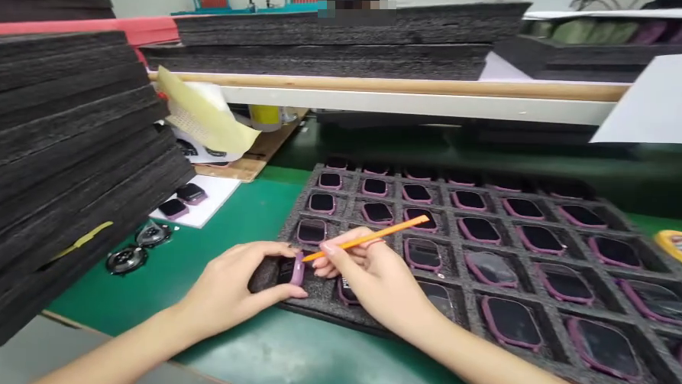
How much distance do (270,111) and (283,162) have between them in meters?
0.202

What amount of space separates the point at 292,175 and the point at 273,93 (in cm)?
22.9

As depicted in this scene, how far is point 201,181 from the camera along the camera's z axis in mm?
426

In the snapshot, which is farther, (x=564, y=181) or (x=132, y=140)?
(x=564, y=181)

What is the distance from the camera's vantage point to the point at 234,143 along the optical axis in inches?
14.97

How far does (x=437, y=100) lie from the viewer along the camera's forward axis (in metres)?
0.298

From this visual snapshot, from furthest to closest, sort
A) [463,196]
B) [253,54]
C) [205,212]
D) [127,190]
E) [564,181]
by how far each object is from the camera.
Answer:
[564,181] > [463,196] > [205,212] > [127,190] > [253,54]

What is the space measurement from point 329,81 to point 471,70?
0.473 feet

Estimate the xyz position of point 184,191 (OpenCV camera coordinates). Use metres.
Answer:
(-0.270, 0.001, 0.378)

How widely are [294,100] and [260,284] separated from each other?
29.5 centimetres

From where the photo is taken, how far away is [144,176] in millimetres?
317

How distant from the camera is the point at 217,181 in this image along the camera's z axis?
0.430 m

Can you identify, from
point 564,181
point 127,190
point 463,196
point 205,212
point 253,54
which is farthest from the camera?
point 564,181

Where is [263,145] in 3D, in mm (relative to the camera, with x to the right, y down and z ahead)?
(-183, -145, 542)

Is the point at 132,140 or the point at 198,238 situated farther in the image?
the point at 198,238

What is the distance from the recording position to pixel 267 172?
486mm

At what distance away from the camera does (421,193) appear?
431mm

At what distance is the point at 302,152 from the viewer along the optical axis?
0.701 m

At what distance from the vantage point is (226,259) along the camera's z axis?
236 millimetres

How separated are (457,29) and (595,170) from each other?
65.1 centimetres

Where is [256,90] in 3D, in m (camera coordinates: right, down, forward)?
(-0.112, -0.180, 0.295)

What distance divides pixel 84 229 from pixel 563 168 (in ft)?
3.022
